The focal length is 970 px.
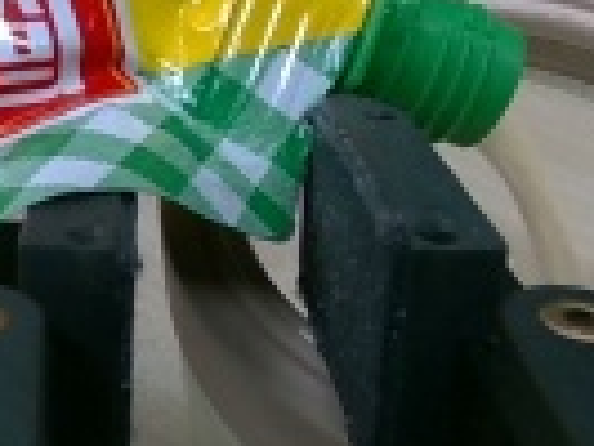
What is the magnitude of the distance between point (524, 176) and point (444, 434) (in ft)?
0.57

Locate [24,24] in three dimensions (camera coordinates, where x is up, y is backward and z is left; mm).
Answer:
(19, -88, 26)

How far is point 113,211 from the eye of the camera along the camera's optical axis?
3.12 inches

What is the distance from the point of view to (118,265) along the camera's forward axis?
0.07 m

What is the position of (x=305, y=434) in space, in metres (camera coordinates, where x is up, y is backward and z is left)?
(-0.019, -0.092, 0.000)

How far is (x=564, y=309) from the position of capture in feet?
0.26

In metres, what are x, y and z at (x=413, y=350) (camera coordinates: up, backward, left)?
(-0.010, -0.080, -0.009)

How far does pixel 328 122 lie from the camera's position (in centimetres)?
9.4

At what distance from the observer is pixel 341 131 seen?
0.09 metres

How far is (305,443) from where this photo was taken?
9.3 cm

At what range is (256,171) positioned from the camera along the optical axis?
0.09m

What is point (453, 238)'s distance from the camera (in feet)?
0.26

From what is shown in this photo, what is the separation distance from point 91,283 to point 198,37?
0.090 ft

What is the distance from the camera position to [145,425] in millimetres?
205
